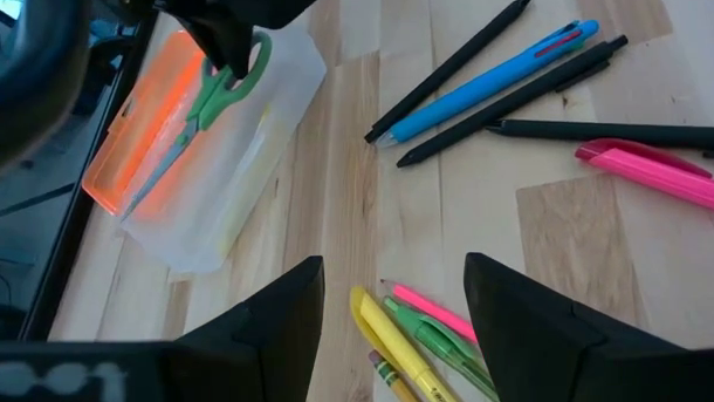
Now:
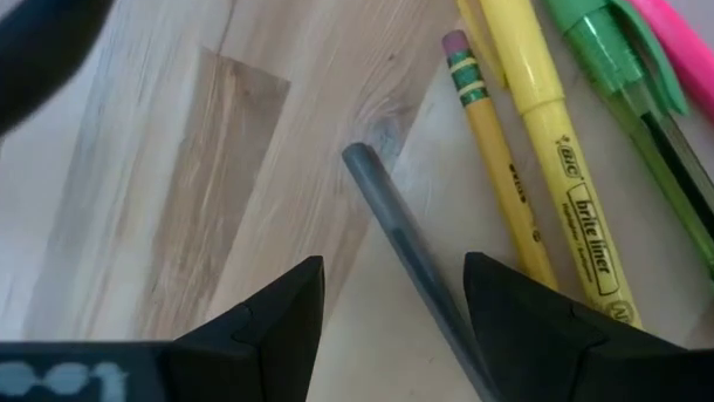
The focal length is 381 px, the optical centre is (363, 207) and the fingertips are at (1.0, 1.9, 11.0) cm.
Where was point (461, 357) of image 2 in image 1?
out of view
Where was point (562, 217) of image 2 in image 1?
out of view
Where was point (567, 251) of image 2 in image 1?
out of view
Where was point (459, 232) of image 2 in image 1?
out of view
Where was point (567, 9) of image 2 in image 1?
[410, 328]
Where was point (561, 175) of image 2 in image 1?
out of view
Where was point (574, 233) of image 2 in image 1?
out of view
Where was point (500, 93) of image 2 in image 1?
[404, 372]
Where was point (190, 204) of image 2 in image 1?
out of view
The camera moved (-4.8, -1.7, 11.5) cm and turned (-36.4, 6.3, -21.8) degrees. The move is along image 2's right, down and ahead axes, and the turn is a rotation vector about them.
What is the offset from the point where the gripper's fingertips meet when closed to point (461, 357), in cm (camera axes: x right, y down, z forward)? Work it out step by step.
In image 1: out of view, so can't triangulate
Estimated depth ≈ 11.2 cm
Right of the camera = (x - centre x) * depth / focal length = (461 - 363) * 11.2 / 381 = 2.9 cm
Down from the camera = (y - centre y) * depth / focal length = (357 - 207) * 11.2 / 381 = 4.4 cm
Offset = (right, down, depth) - fingertips = (2.9, 4.4, 11.2) - (1.0, 1.9, 11.0) = (1.9, 2.5, 0.2) cm
Would the fingertips close on that exact spot? no
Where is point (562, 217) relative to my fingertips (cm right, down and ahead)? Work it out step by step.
In image 1: out of view, so can't triangulate
Estimated depth ≈ 9.6 cm
Right of the camera = (x - centre x) * depth / focal length = (562 - 363) * 9.6 / 381 = 5.0 cm
Down from the camera = (y - centre y) * depth / focal length = (217 - 207) * 9.6 / 381 = 0.3 cm
Offset = (right, down, depth) - fingertips = (5.0, 0.3, 9.6) - (1.0, 1.9, 11.0) = (4.0, -1.6, -1.4) cm
Would the fingertips close on that exact spot? no
